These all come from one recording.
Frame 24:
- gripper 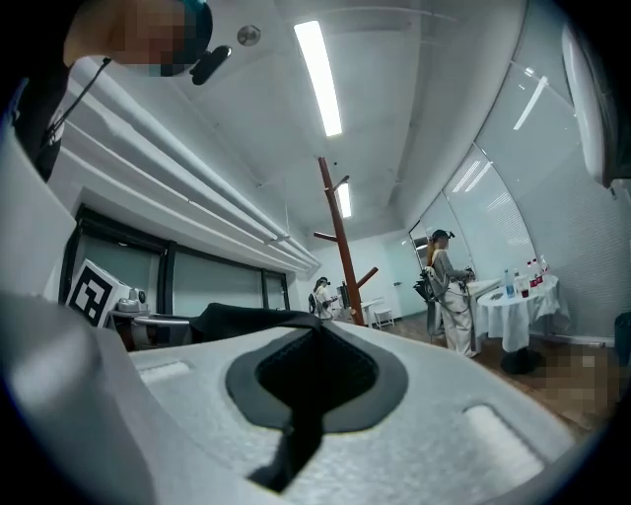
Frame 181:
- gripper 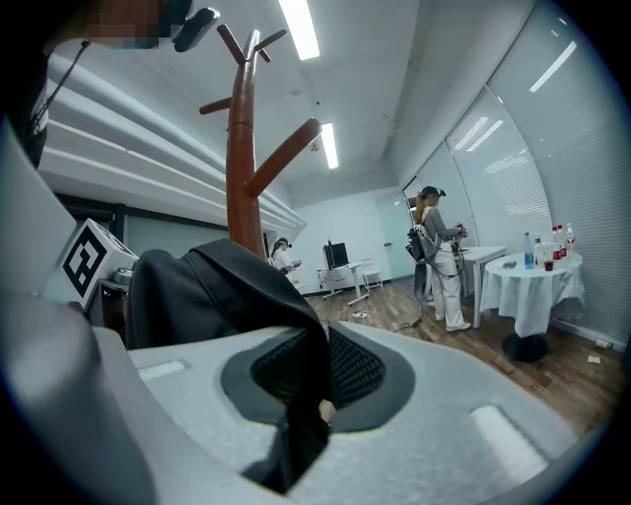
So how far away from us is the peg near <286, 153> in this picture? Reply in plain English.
It's 0.4 ft away.
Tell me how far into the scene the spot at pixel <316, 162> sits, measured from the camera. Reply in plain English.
Close to 11.6 ft.
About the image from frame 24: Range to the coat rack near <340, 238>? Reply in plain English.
I'd say 1.8 ft.
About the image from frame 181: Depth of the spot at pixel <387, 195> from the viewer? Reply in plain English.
Depth: 12.9 ft.
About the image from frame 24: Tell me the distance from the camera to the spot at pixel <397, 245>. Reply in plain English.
Somewhere near 14.2 ft.
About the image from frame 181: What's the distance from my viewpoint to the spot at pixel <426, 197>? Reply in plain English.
4.7 ft from the camera.
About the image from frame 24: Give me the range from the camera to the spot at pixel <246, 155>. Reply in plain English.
I'd estimate 6.9 ft.
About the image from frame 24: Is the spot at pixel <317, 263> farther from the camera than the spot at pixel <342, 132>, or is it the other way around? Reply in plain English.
Probably the spot at pixel <317, 263>.
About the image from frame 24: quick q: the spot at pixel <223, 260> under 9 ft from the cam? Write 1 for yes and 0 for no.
1
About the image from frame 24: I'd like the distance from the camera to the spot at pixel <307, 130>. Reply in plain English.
Close to 6.5 ft.
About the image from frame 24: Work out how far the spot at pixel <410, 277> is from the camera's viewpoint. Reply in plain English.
I'd estimate 13.0 ft.
